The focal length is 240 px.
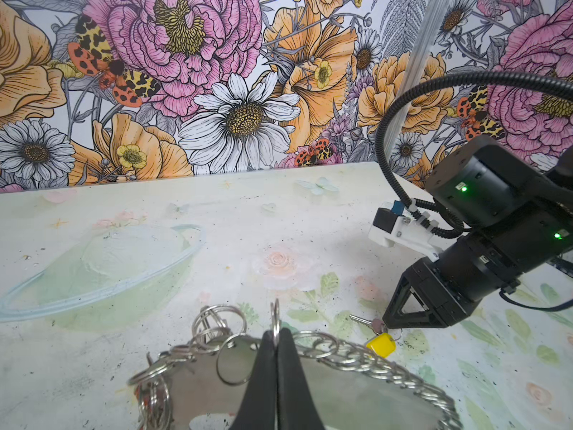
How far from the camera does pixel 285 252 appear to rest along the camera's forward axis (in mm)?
446

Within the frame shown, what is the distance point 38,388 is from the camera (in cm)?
23.3

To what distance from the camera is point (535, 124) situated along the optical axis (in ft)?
1.95

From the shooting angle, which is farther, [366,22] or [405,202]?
[366,22]

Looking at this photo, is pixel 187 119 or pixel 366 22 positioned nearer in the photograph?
pixel 187 119

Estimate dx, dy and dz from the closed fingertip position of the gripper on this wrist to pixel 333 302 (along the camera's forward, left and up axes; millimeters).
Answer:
(277, -74, -76)

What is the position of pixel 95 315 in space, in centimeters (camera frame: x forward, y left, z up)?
(29.7, 24.0, -11.7)

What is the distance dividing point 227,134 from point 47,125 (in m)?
0.37

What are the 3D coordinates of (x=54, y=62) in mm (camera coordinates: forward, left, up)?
(417, 426, 262)

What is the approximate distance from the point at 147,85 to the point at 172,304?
17.15 inches

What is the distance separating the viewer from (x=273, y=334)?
0.295ft

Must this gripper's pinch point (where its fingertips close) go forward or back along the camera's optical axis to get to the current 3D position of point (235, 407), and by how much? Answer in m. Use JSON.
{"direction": "forward", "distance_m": 0.037}

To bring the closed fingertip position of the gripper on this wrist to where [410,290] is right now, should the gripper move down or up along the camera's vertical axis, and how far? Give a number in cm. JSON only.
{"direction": "down", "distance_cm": 3.7}

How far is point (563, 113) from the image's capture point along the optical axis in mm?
552

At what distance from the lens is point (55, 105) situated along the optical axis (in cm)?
44.7

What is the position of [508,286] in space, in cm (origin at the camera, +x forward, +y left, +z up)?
(24.3, -21.3, -6.4)

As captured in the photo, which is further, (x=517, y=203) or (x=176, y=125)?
(x=176, y=125)

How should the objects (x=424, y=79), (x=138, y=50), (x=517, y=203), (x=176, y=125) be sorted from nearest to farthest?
(x=517, y=203) < (x=138, y=50) < (x=176, y=125) < (x=424, y=79)

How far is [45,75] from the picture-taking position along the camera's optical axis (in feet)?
1.38

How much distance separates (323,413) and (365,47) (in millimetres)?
818

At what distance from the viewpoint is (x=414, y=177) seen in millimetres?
880

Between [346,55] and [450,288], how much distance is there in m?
0.65

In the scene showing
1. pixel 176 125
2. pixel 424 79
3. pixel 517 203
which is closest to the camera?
pixel 517 203

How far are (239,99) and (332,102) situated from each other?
11.75 inches

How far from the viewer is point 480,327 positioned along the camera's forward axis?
38.5 cm

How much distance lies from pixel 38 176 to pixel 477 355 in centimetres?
84.4

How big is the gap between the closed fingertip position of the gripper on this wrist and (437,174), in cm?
24.2
